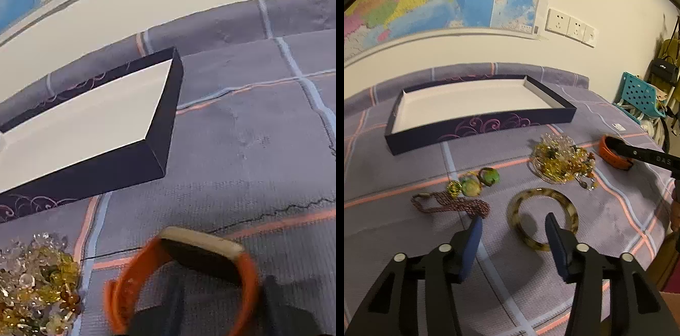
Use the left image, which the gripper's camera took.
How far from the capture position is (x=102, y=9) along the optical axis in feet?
1.343

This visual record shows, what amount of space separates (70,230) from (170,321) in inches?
5.66

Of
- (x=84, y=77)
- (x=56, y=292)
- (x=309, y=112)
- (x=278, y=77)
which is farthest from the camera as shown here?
(x=84, y=77)

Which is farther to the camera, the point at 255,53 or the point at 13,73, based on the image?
the point at 13,73

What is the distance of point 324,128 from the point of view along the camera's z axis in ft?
0.597

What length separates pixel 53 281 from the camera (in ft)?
0.540

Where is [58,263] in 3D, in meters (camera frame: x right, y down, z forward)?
(-0.069, 0.056, 0.177)

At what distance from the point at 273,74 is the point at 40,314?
0.260 metres

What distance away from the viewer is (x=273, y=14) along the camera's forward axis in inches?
14.19

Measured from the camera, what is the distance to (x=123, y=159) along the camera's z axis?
203 millimetres

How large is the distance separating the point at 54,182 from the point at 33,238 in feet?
0.156

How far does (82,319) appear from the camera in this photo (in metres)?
0.150

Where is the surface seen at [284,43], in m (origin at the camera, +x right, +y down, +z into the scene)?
(0.121, -0.140, 0.304)

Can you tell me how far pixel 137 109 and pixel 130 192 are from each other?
0.125 meters

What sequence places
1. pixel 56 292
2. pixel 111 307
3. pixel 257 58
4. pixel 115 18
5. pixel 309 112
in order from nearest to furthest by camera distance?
pixel 111 307 < pixel 56 292 < pixel 309 112 < pixel 257 58 < pixel 115 18

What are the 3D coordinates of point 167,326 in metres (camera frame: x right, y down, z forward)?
(-0.002, 0.047, 0.084)

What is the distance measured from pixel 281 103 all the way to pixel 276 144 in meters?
0.051

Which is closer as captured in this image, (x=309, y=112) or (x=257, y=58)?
(x=309, y=112)

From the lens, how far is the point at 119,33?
1.409ft

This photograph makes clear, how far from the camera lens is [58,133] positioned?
14.07 inches

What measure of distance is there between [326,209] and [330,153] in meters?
0.044

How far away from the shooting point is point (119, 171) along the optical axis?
8.31 inches

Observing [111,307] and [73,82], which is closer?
[111,307]
